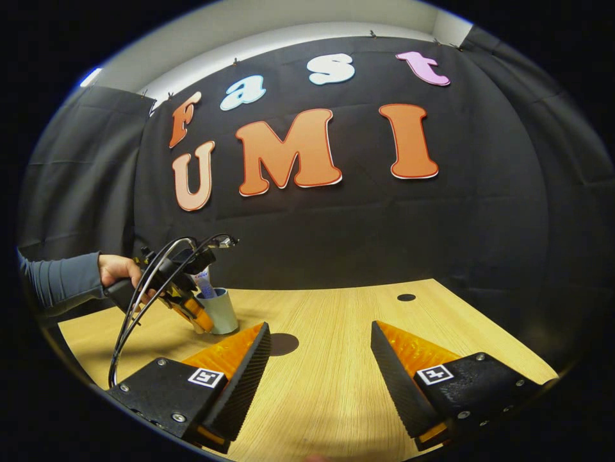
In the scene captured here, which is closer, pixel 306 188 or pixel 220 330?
pixel 220 330

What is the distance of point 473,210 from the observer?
1.566 ft

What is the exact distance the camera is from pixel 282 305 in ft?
1.793

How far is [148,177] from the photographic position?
86.6 cm

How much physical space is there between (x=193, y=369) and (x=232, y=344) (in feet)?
0.148

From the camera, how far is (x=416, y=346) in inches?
3.64

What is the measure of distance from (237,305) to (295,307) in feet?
0.601

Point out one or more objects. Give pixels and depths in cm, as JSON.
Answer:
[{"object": "cup", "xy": [221, 311], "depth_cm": 37.8}, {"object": "coaster", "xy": [283, 344], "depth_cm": 33.2}]

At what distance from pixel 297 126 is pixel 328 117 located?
0.354 feet

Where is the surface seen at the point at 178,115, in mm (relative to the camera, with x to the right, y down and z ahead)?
(-724, -730, 782)

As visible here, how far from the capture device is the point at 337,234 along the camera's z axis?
0.628 meters

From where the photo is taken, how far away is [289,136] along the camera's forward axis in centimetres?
61.9

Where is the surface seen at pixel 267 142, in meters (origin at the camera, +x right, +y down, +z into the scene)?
(-0.143, -0.351, 0.646)

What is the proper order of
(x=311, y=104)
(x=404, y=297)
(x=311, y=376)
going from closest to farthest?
(x=311, y=376) → (x=404, y=297) → (x=311, y=104)

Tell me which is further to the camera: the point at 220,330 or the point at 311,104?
the point at 311,104

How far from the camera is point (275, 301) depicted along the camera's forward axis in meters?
0.580

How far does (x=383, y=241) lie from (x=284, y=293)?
1.203ft

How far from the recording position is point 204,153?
741 millimetres
